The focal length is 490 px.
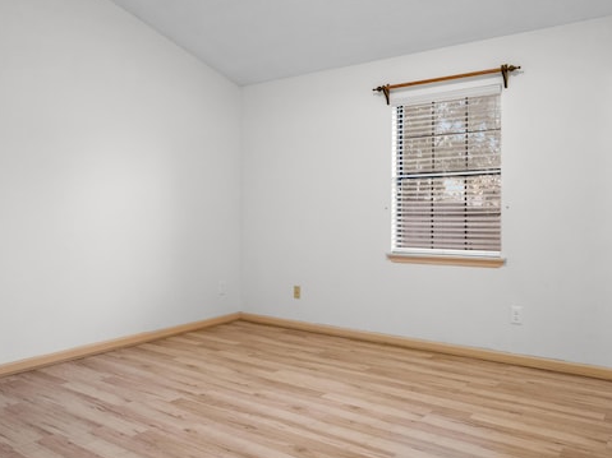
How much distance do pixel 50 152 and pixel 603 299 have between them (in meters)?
3.77

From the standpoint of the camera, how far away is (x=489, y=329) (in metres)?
3.33

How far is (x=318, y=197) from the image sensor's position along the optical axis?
429 cm

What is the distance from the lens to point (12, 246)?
129 inches

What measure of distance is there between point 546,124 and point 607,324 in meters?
1.34

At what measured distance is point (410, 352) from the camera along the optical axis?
11.7 feet

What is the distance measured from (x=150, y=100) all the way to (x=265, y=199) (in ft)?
4.36

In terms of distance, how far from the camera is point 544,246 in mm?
3111

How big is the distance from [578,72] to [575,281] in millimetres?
1343

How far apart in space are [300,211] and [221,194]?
0.84 metres

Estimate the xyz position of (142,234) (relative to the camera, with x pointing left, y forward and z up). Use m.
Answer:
(1.33, 4.07, -0.04)

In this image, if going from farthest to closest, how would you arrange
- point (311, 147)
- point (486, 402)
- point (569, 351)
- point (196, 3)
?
point (311, 147) > point (196, 3) > point (569, 351) > point (486, 402)

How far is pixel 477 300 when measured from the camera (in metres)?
3.39

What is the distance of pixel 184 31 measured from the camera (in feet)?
13.3

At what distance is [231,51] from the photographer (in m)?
4.25

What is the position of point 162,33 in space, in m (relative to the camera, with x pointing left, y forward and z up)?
(1.19, 4.16, 1.64)

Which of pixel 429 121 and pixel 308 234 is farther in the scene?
pixel 308 234

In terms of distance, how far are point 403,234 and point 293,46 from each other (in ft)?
5.83

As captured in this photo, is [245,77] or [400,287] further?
[245,77]

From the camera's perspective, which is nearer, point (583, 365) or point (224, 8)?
point (583, 365)

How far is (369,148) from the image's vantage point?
13.0ft

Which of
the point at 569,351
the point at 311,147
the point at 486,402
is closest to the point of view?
the point at 486,402

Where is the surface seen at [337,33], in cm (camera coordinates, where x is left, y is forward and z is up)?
(-25, 368, 149)
